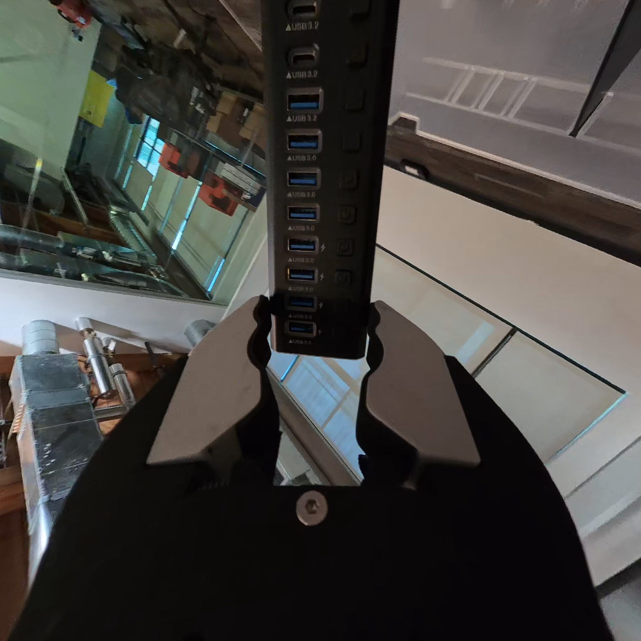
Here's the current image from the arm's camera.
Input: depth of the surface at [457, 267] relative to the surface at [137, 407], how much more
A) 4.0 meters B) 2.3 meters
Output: B)
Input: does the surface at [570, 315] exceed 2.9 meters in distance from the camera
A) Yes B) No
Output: B)
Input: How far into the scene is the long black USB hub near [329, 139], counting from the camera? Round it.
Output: 0.1 meters.
